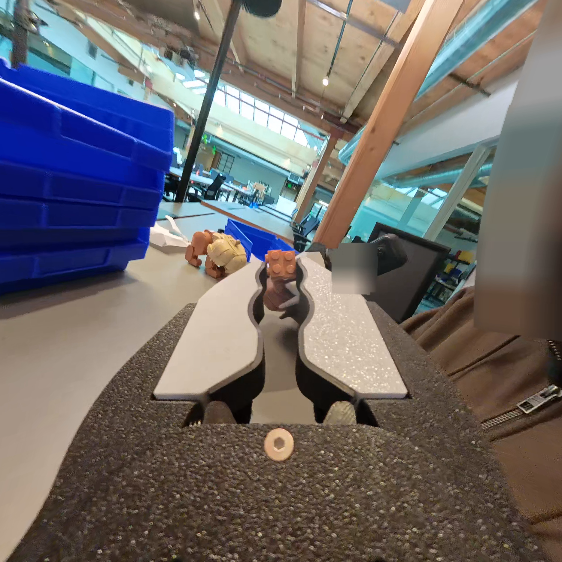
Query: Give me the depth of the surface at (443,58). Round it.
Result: 2.1 m
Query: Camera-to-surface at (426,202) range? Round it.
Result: 4.2 m
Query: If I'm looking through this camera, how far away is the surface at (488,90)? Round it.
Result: 2.8 m
